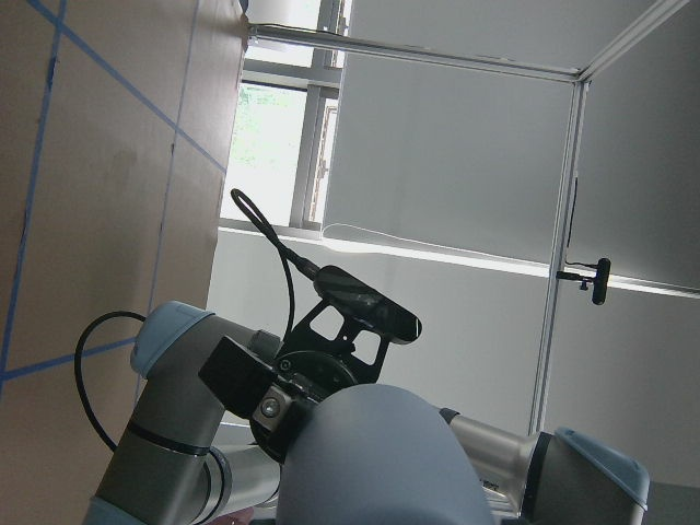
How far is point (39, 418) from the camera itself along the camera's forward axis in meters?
0.645

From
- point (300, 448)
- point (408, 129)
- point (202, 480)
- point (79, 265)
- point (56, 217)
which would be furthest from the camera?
point (408, 129)

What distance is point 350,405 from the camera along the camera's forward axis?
0.621 ft

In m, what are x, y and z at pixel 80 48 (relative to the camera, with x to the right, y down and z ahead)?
(-0.327, -0.262, 0.613)

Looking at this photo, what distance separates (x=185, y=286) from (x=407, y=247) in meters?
1.495

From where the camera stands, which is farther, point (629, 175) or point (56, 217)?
point (629, 175)

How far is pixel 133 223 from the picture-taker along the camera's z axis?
2.756 ft

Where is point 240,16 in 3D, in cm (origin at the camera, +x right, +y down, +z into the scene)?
(-27.7, -62.4, 127.7)

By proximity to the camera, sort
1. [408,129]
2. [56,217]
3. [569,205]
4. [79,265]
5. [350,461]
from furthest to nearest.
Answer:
1. [408,129]
2. [569,205]
3. [79,265]
4. [56,217]
5. [350,461]

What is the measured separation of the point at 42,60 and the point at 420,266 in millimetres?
2072

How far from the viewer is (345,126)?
247.5 cm

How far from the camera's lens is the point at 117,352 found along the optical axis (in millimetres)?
849

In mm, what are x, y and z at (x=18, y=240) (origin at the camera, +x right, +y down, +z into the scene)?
(-363, -27, 553)

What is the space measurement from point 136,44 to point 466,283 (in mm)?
2001

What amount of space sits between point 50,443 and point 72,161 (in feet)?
1.238

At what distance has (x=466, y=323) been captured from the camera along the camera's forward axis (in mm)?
2500

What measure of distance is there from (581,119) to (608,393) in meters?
1.727

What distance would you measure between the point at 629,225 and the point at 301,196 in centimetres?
171.0

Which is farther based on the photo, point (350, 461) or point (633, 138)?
point (633, 138)

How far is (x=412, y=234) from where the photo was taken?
2.494 metres

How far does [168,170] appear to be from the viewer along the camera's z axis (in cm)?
95.7

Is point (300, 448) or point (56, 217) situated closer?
point (300, 448)

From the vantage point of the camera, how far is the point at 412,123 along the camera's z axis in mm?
2474
